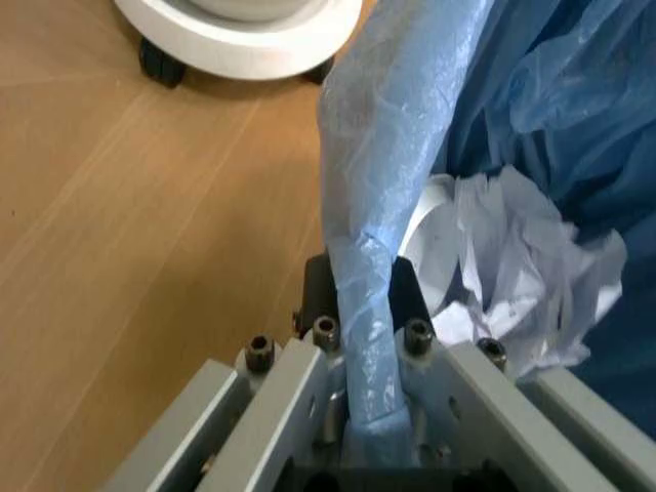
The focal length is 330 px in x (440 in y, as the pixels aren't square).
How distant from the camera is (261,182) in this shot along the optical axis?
1.521ft

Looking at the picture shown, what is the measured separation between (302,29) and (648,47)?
14.14 inches

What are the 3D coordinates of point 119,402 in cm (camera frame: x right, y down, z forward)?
(-21.8, 12.3, 34.6)

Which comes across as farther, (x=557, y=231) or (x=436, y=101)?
(x=557, y=231)

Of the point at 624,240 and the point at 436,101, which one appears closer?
the point at 436,101

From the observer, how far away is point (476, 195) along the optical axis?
0.183 metres

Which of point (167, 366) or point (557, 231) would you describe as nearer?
point (557, 231)

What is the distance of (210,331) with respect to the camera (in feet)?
1.274

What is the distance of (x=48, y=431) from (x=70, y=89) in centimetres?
32.5

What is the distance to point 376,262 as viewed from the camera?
97mm

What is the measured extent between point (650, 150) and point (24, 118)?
1.980 ft

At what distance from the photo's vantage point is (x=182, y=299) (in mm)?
392

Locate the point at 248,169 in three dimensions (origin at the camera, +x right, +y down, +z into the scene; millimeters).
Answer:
(-108, -81, 465)

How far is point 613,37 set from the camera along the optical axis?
149 mm

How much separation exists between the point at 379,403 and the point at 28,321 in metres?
0.425

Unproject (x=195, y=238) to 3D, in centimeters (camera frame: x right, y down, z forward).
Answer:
(-16.5, -0.8, 41.8)

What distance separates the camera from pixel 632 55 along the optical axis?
0.148 m

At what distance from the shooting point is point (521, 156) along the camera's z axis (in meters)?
0.185

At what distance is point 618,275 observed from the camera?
165 mm

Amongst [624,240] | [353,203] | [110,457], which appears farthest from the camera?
[110,457]

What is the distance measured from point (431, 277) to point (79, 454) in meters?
0.364

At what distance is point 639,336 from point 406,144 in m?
0.170

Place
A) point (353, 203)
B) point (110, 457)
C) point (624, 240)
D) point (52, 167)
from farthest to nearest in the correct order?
point (52, 167) > point (110, 457) > point (624, 240) > point (353, 203)
